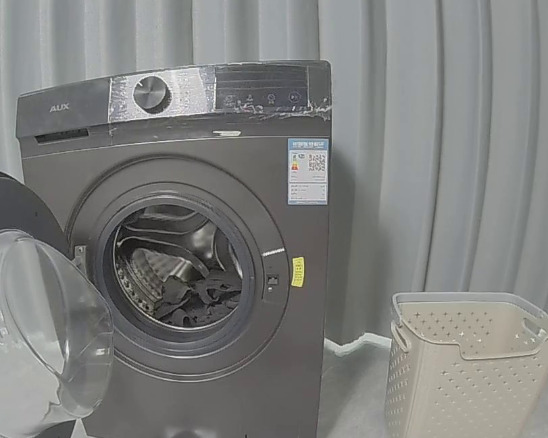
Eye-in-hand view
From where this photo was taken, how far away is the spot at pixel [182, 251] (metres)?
0.918 m
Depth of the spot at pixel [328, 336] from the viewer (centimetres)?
121.9 cm
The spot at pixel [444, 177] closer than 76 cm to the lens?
no
